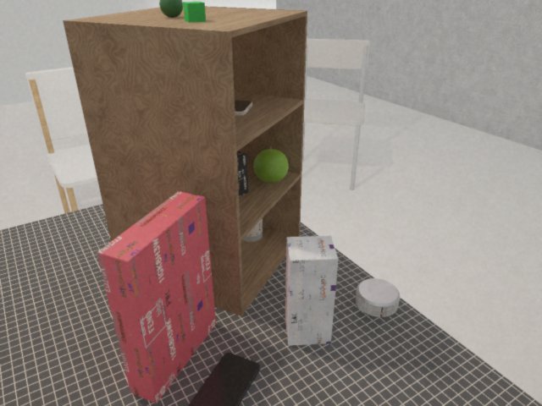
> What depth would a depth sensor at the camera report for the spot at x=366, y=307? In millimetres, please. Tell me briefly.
Estimated at 858 millimetres.
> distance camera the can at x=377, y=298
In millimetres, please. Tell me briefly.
It's roughly 859 millimetres from the lens.
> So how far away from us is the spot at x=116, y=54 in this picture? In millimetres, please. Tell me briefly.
Approximately 708 millimetres.
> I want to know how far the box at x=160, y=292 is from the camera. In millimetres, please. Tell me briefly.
The camera is 643 millimetres from the box at x=160, y=292.
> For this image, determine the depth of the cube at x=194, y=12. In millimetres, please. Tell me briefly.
693 millimetres from the camera.
